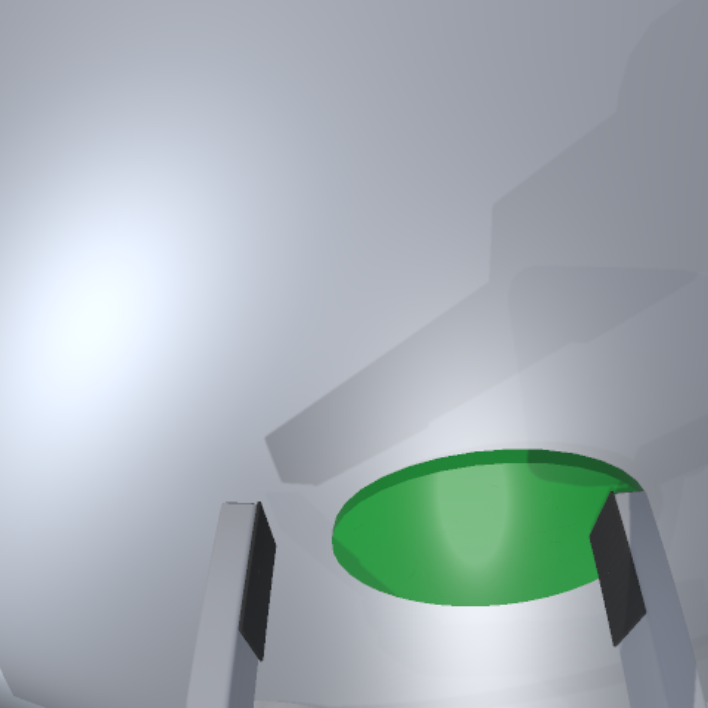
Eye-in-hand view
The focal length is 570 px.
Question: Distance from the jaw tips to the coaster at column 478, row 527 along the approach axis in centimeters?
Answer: ~0.7cm

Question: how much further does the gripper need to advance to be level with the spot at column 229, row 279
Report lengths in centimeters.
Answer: ~0.9cm

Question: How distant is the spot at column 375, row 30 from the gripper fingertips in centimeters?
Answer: ~11.0cm

